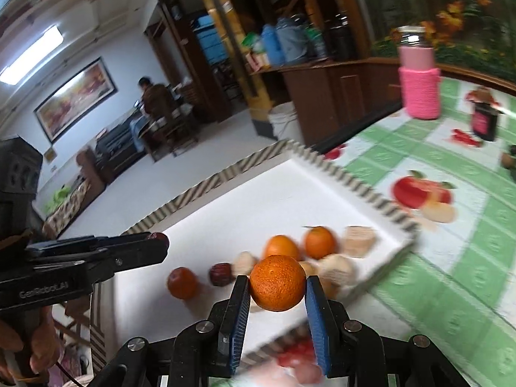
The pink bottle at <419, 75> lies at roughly 11 inches from the camera.
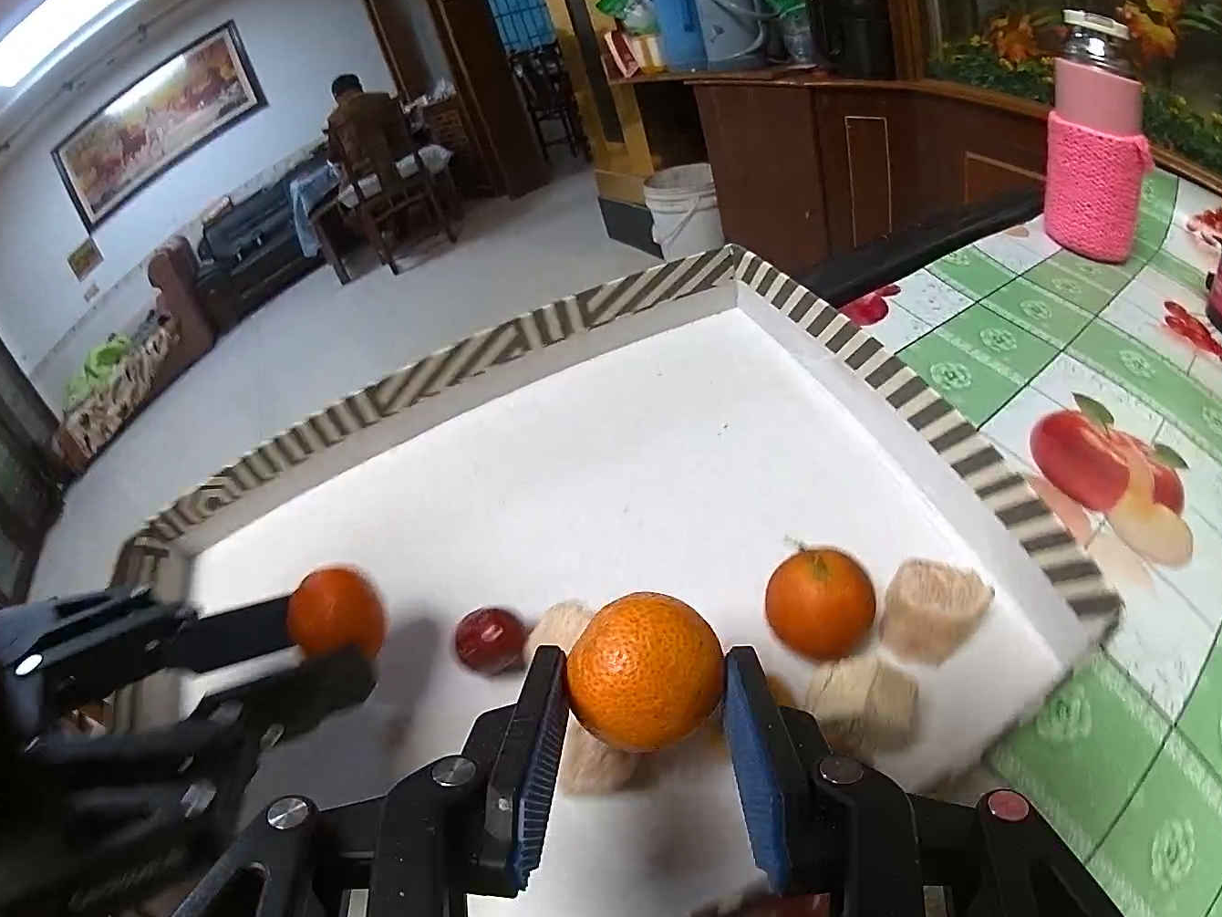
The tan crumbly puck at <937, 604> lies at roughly 6 inches from the camera.
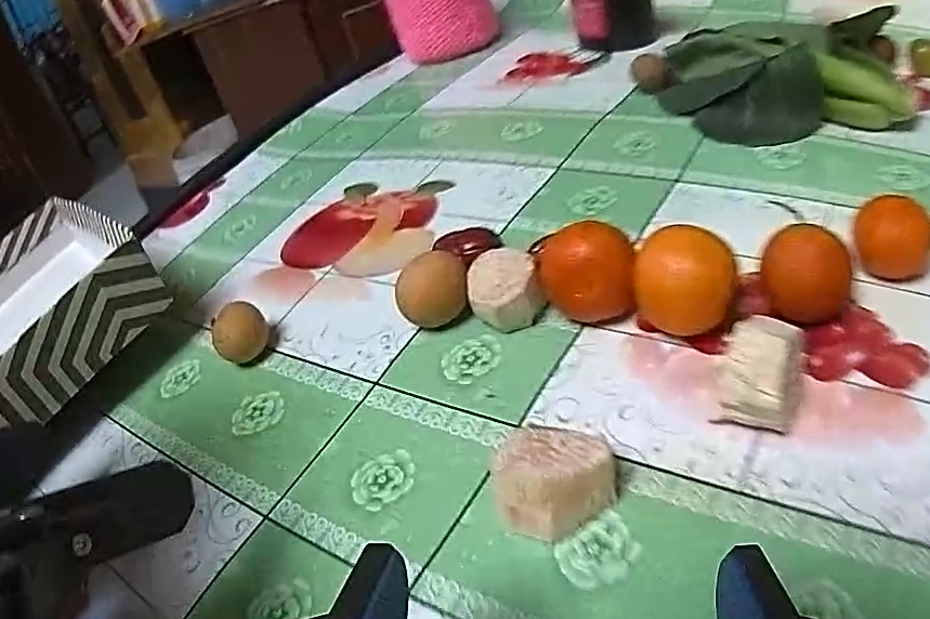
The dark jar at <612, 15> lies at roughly 15 inches from the camera.
